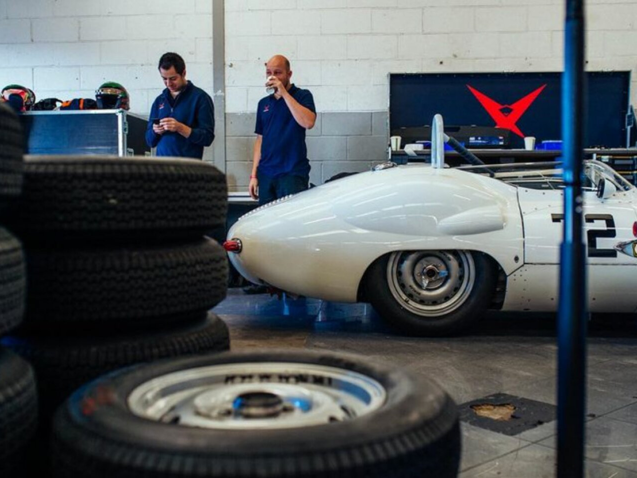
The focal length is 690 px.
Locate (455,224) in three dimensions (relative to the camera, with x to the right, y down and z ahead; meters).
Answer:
(0.75, -0.08, 3.79)

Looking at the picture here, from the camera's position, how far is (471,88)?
7.92 meters

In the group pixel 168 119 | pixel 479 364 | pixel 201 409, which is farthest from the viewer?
pixel 168 119

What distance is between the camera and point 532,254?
380 cm

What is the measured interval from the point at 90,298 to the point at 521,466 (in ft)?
4.27

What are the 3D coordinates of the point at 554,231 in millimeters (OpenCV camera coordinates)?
(1290, -42, 3794)

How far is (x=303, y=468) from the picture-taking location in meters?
1.05

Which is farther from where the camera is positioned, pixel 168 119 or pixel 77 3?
pixel 77 3

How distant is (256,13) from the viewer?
8.05m

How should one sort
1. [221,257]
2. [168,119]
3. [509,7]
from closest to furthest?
[221,257] < [168,119] < [509,7]

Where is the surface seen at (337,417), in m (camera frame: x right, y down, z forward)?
(0.04, 0.35, 1.36)

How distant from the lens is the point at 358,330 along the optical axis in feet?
13.6

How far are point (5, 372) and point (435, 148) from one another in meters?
3.32

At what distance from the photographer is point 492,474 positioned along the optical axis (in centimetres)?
196

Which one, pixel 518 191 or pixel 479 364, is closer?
pixel 479 364

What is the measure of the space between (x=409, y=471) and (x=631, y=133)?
7.46 metres

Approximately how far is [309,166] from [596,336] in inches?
102

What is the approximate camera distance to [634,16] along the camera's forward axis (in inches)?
306

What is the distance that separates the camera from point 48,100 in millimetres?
7114

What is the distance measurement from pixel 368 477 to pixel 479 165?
12.3ft

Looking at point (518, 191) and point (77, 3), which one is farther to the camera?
point (77, 3)

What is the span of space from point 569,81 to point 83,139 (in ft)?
20.9

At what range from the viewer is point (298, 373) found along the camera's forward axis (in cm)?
157
